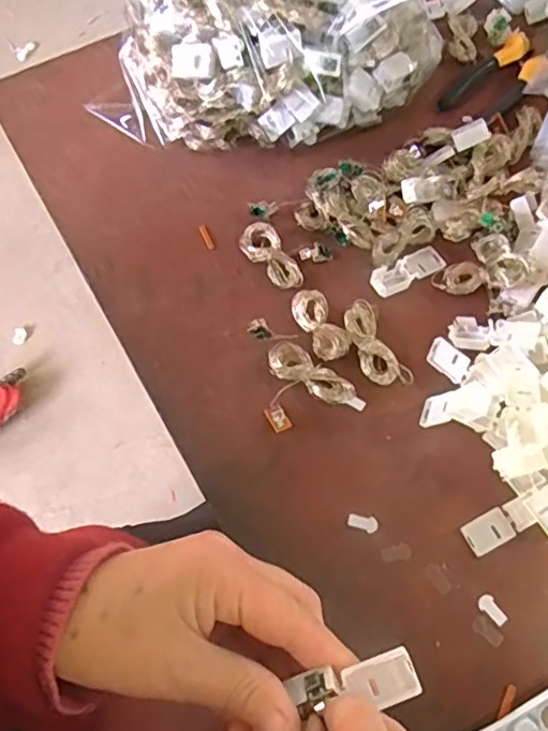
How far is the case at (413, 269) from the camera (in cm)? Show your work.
Edge pixels: (372, 288), (442, 257)
Actual size ≈ 5.4 cm
Size in the image = √((442 − 372)² + (288 − 257)²) = 77 px
Focal length ≈ 620 px
Depth = focal length × actual size / size in the image = 620 × 5.4 / 77 = 43.5 cm
